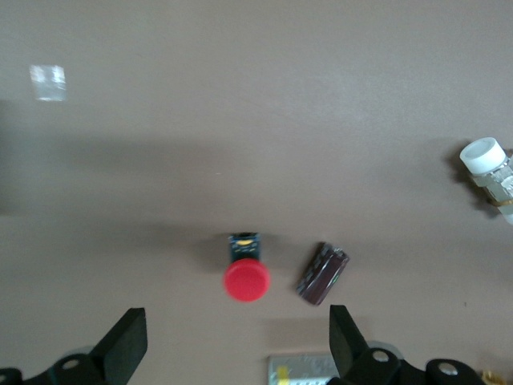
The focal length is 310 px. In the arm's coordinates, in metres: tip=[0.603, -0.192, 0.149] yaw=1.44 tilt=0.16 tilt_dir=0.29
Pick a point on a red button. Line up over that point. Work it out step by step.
Red button: at (246, 280)
Where the gripper would land: (238, 220)
Error right in the picture ≈ 0.005 m
Error up in the picture ≈ -0.027 m
Picture right, in the arm's axes = (cos(yaw), sin(yaw)) = (cos(1.44), sin(1.44)) = (0.130, 0.991)
Picture up, in the arm's axes = (-sin(yaw), cos(yaw)) = (-0.991, 0.130)
Move = error right · picture right + error up · picture up = 0.005 · (0.130, 0.991) + (-0.027) · (-0.991, 0.130) = (0.027, 0.001) m
Target = tip + move = (0.603, -0.192) + (0.027, 0.001) = (0.630, -0.191) m
Distance to move = √(0.027² + 0.001²) = 0.027 m
Lined up to begin with (within 0.02 m)? 0.027 ≥ 0.02, so no
